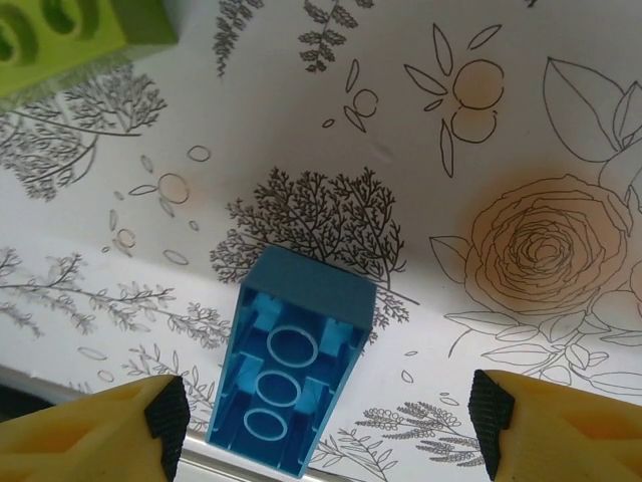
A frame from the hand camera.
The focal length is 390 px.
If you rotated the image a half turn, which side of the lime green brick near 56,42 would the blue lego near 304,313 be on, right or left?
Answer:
left
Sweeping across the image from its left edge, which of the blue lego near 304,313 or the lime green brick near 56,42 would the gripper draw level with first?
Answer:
the lime green brick
